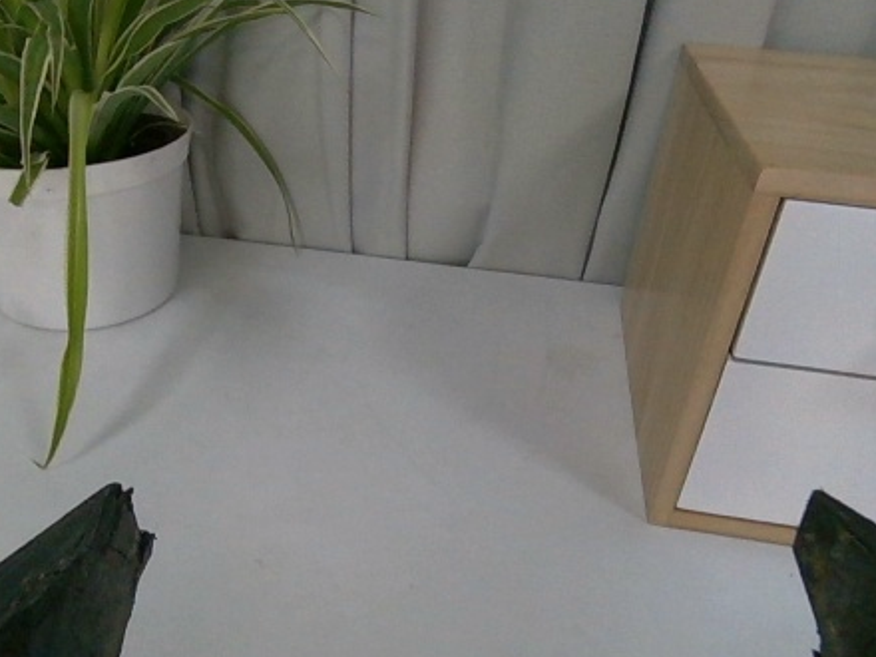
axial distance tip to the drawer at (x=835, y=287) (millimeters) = 243
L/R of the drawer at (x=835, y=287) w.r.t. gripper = right
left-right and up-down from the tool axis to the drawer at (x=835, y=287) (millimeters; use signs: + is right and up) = (191, -78)
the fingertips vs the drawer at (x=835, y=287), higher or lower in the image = lower
